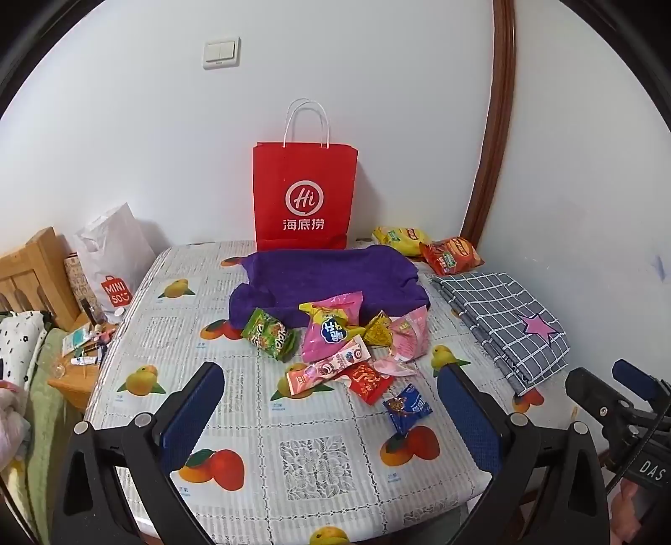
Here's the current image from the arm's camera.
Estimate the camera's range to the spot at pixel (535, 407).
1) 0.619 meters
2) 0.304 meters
2
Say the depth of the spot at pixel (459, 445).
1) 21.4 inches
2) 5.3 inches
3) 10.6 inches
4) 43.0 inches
3
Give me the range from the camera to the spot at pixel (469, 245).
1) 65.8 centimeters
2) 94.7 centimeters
1
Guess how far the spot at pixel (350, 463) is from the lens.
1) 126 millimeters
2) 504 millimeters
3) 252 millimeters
3
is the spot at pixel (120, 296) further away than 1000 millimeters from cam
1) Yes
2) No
2
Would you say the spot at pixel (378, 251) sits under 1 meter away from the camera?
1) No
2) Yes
2
